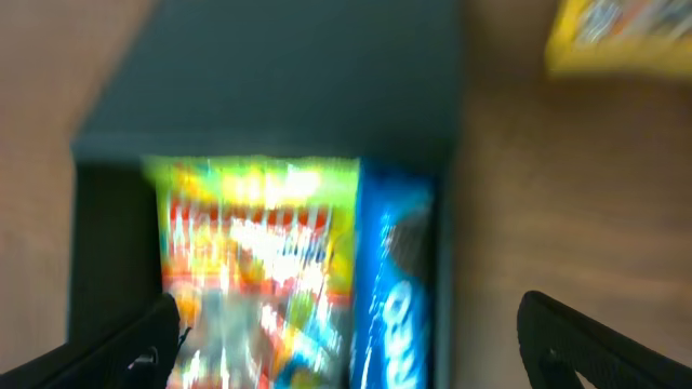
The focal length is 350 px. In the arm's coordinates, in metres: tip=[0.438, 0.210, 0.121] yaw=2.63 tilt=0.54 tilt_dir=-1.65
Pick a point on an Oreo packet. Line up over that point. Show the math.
Oreo packet: at (400, 292)
Where the gripper would land: (385, 270)
Gap right in the image ≈ 0.008 m
Gap up in the image ≈ -0.010 m
Image right, in the arm's axes = (cos(yaw), sin(yaw)) = (cos(2.63), sin(2.63)) = (-0.872, 0.490)
Image up, in the arm's axes = (-sin(yaw), cos(yaw)) = (-0.490, -0.872)
Move = gap right · image right + gap up · image up = 0.008 · (-0.872, 0.490) + (-0.010) · (-0.490, -0.872) = (-0.002, 0.013) m
Goal = tip + move = (0.438, 0.210) + (-0.002, 0.013) = (0.436, 0.223) m
Length of the move = √((-0.002)² + 0.013²) = 0.013 m
Lined up before the move (within 0.02 m)? 0.013 < 0.02, so yes
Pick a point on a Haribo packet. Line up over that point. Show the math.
Haribo packet: at (254, 269)
Where the gripper would land: (385, 270)
Gap right in the image ≈ -0.087 m
Gap up in the image ≈ -0.006 m
Image right, in the arm's axes = (cos(yaw), sin(yaw)) = (cos(2.63), sin(2.63)) = (-0.872, 0.490)
Image up, in the arm's axes = (-sin(yaw), cos(yaw)) = (-0.490, -0.872)
Move = gap right · image right + gap up · image up = -0.087 · (-0.872, 0.490) + (-0.006) · (-0.490, -0.872) = (0.079, -0.037) m
Goal = tip + move = (0.438, 0.210) + (0.079, -0.037) = (0.517, 0.173) m
Length of the move = √(0.079² + (-0.037)²) = 0.087 m
Lined up before the move (within 0.02 m)? 0.087 ≥ 0.02, so no
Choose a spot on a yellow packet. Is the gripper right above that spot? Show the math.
Yellow packet: at (626, 31)
Where the gripper would land: (385, 270)
Gap right in the image ≈ 0.124 m
Gap up in the image ≈ 0.126 m
Image right, in the arm's axes = (cos(yaw), sin(yaw)) = (cos(2.63), sin(2.63)) = (-0.872, 0.490)
Image up, in the arm's axes = (-sin(yaw), cos(yaw)) = (-0.490, -0.872)
Move = gap right · image right + gap up · image up = 0.124 · (-0.872, 0.490) + 0.126 · (-0.490, -0.872) = (-0.170, -0.049) m
Goal = tip + move = (0.438, 0.210) + (-0.170, -0.049) = (0.268, 0.161) m
Length of the move = √((-0.170)² + (-0.049)²) = 0.177 m
Lined up (within 0.02 m)? 0.177 ≥ 0.02, so no
